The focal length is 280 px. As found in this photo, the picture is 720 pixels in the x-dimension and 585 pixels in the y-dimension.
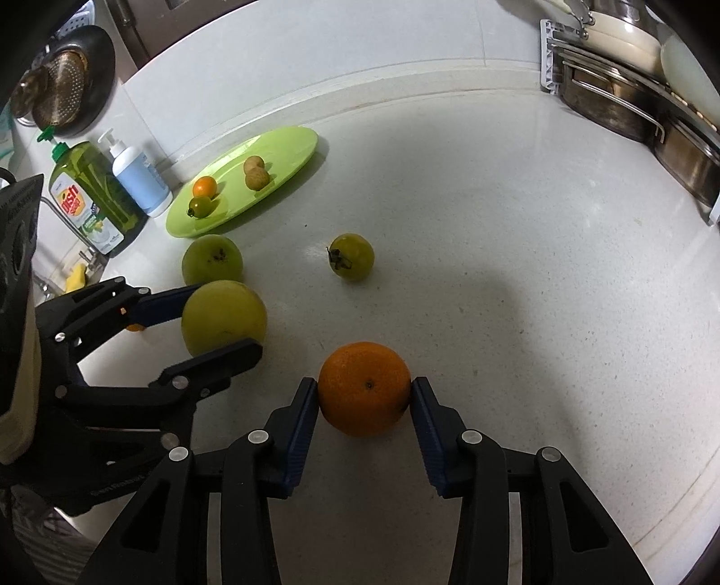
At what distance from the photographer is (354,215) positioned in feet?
0.706

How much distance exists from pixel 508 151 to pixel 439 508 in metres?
0.309

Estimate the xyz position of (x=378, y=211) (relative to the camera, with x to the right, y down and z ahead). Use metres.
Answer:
(0.011, -0.078, 0.212)

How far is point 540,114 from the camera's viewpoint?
273 mm

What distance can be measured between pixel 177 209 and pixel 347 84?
1.039 ft

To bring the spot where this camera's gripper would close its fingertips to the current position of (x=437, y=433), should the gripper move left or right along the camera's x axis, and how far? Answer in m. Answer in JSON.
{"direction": "right", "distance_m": 0.021}

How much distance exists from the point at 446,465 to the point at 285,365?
4.62 inches

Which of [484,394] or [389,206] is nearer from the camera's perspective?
[484,394]

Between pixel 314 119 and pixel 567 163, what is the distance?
1.220 ft

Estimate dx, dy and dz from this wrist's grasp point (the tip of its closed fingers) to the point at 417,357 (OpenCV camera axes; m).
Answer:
(0.027, -0.011, 0.015)

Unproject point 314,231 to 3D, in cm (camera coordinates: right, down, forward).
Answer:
(-4.1, -6.3, 21.6)

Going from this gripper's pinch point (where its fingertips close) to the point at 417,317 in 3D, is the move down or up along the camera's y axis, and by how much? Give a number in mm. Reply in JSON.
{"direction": "up", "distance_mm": 32}

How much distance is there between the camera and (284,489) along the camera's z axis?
0.060 meters

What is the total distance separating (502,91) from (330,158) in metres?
0.369

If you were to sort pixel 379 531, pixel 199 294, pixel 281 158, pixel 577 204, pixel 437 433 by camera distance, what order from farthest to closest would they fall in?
pixel 281 158
pixel 577 204
pixel 199 294
pixel 379 531
pixel 437 433

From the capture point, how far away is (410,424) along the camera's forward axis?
0.127 metres

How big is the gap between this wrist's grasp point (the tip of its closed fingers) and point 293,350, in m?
0.058

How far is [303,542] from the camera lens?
0.338 feet

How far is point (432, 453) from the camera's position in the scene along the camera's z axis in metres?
0.075

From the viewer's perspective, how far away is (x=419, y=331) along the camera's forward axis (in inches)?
5.99

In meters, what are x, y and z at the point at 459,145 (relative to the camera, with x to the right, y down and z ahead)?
(0.102, -0.175, 0.247)

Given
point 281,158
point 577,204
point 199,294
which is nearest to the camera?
point 199,294

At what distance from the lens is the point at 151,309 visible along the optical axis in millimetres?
125

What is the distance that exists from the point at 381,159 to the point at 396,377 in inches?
9.27

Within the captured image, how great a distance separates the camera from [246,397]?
0.154 metres

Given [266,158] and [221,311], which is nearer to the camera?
[221,311]
